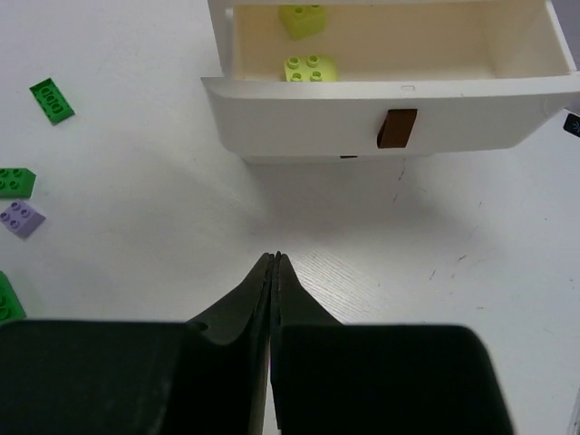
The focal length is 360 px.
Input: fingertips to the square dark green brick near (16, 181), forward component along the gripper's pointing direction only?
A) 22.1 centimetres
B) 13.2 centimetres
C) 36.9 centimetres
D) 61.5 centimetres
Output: A)
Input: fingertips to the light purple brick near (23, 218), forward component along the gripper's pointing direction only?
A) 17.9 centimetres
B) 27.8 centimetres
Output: A)
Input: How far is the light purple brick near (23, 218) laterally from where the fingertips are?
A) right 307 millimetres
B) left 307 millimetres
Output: B)
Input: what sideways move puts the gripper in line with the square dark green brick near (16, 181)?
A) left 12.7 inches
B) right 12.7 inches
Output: A)
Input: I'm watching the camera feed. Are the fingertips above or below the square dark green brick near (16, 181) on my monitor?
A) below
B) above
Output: A)
